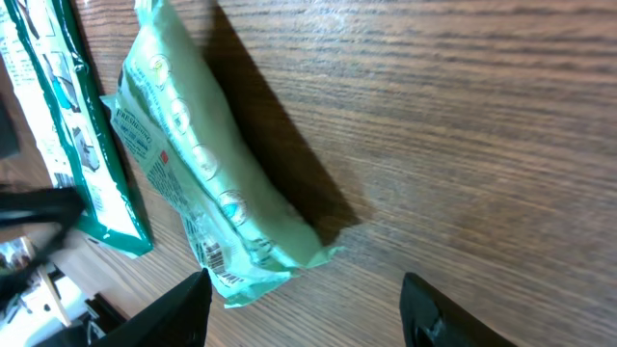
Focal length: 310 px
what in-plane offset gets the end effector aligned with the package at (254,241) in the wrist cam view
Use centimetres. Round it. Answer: That's 2 cm left and 0 cm up.
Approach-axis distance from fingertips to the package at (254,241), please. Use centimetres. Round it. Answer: 2 cm in the pointing direction.
